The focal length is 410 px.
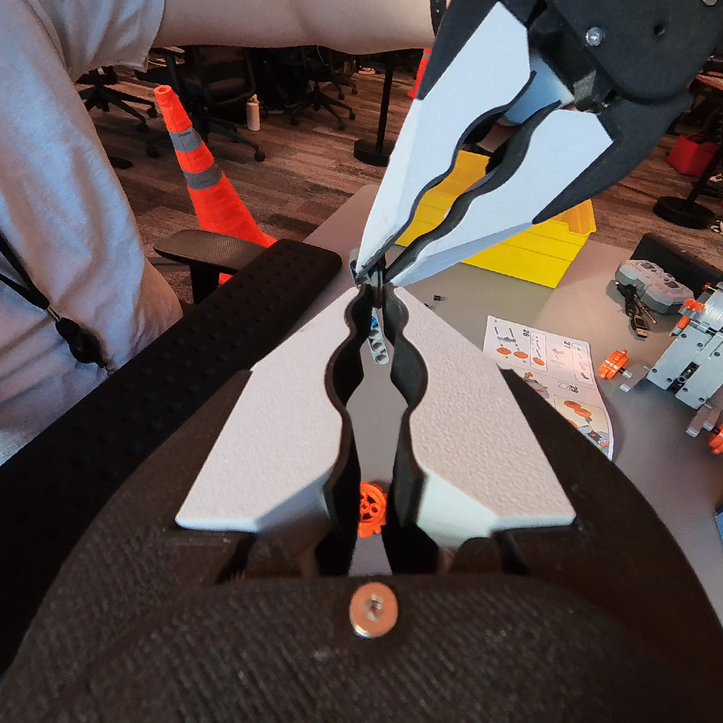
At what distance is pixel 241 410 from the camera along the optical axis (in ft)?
0.286

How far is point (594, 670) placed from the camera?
0.155ft

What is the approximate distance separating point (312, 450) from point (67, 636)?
0.040m

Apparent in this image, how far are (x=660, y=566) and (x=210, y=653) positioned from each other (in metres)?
0.060

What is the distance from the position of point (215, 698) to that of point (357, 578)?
0.019 m

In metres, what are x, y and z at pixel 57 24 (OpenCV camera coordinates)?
(-0.244, -0.274, 0.318)

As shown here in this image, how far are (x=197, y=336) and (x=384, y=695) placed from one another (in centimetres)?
39.6

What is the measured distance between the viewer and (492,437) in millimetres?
79

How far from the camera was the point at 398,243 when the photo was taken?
2.010 ft

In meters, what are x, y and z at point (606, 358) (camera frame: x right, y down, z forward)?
(0.295, -0.007, 0.475)

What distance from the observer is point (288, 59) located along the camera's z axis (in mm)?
2963

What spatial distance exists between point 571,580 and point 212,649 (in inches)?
1.85

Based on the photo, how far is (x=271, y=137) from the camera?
298.0 centimetres

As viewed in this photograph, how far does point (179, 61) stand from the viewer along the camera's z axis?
222.0 centimetres

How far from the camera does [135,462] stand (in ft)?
1.017

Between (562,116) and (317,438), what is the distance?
5.57 inches

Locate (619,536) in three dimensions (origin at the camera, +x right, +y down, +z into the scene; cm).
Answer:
(3.9, 2.6, 6.2)

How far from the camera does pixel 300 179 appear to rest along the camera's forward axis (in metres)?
2.496
